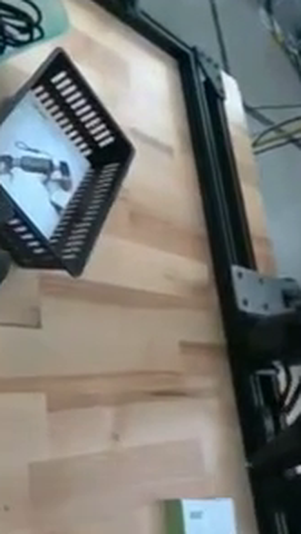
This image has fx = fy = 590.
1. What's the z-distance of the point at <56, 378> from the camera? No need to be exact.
It's about 553 mm away.
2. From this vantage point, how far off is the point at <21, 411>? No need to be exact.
That's 504 mm.
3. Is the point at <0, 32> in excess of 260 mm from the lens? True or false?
True
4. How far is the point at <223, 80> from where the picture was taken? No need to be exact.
Roughly 1112 mm.
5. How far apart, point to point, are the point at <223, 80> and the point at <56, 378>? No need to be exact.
They're about 758 mm apart.
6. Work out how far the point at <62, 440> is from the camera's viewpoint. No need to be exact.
Its depth is about 542 mm.
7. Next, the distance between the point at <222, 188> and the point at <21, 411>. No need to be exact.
About 563 mm, straight-line.
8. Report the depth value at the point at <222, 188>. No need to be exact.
Depth: 958 mm.
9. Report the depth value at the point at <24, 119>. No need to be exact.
It's about 560 mm away.
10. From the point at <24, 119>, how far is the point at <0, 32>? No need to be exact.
About 88 mm.
